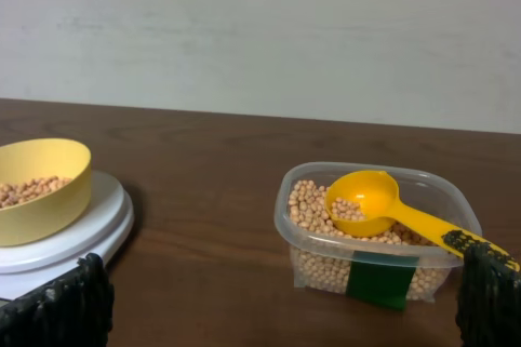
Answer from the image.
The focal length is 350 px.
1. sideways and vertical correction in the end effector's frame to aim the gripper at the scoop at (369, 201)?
Right: 3.2 inches, then down: 3.7 inches.
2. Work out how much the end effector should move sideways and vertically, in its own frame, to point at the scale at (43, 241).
Left: 7.6 inches, then down: 4.1 inches.
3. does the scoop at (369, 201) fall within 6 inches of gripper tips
No.
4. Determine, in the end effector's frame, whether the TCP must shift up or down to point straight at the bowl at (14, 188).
Down.
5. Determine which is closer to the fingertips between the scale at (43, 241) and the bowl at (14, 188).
The scale.
